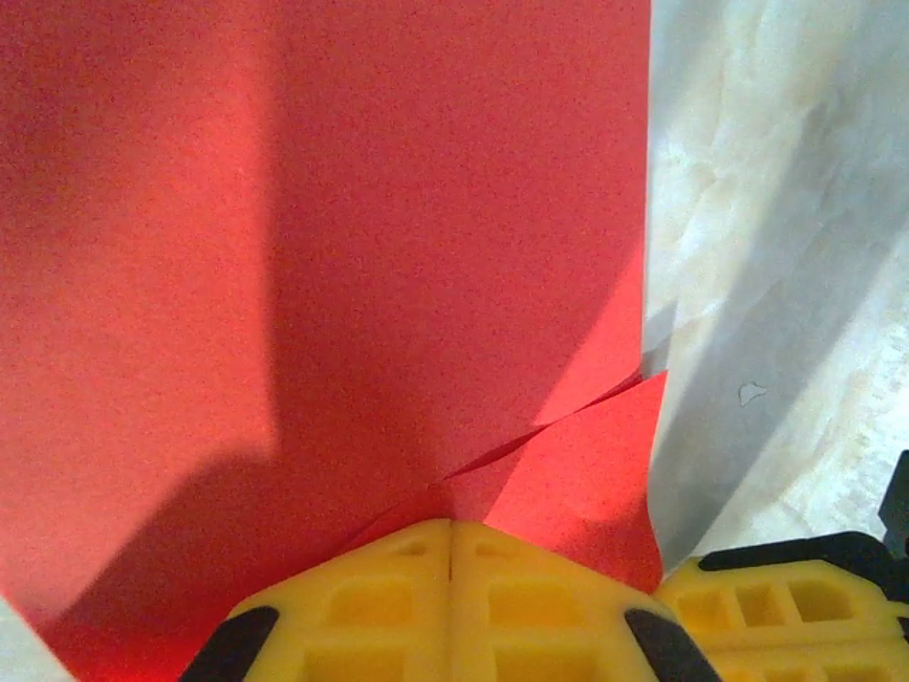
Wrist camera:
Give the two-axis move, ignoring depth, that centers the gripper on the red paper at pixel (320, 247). Left: 0.015 m, then up: 0.054 m.
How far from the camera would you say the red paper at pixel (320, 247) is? 0.065 m.
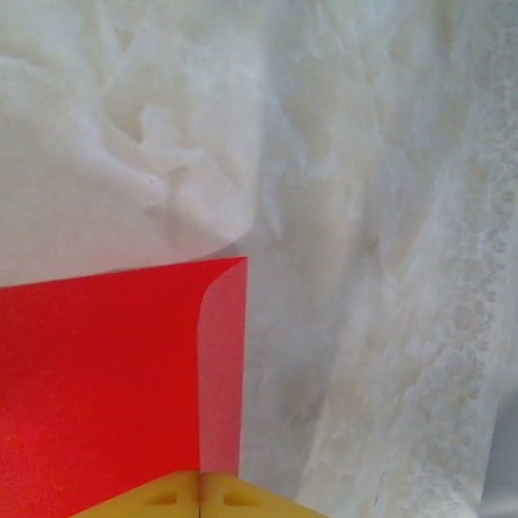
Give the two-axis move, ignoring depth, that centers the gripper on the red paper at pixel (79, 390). Left: 0.026 m, then up: 0.007 m.
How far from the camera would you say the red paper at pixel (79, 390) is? 0.112 m.
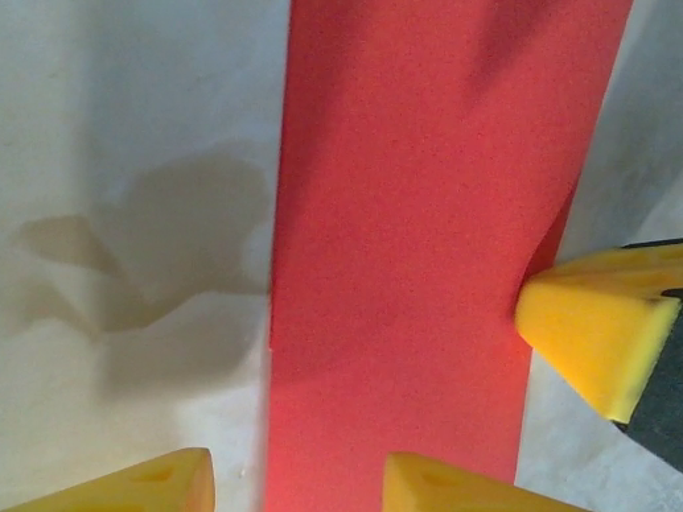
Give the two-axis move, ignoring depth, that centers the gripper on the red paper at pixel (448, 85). Right: 0.031 m, then up: 0.062 m.
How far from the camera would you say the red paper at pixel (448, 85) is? 0.108 m.
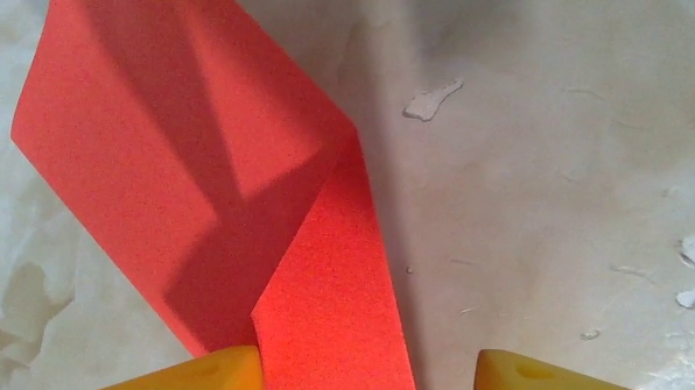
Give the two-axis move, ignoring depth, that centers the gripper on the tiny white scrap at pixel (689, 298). Right: 0.074 m, then up: 0.007 m.
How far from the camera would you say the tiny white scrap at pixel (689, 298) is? 0.104 m.
